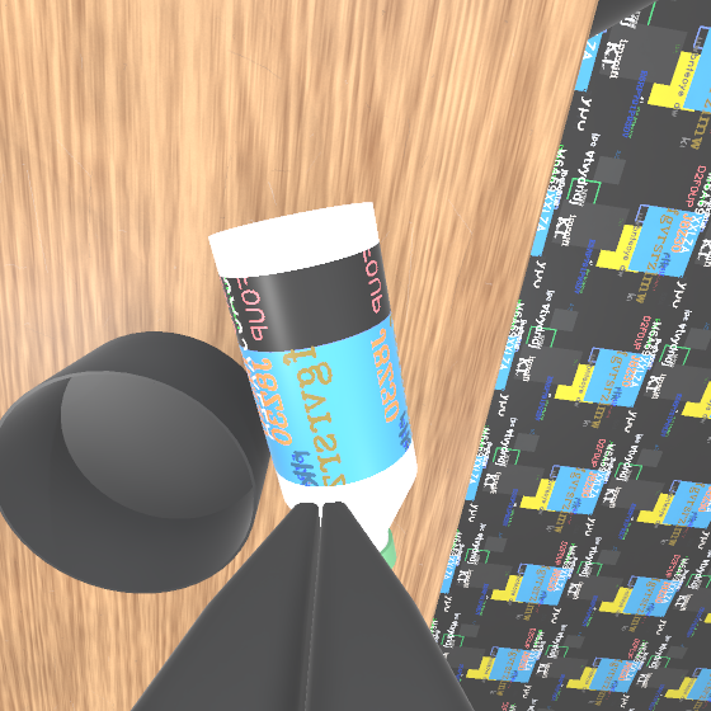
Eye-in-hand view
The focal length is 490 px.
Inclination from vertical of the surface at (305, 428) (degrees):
75
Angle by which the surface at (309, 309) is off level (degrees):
7
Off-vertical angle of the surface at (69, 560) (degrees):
1
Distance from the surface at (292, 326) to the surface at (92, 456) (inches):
6.6
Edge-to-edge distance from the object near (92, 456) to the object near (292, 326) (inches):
0.2
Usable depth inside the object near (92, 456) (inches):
2.0
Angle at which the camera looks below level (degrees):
69
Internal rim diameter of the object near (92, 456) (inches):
4.5
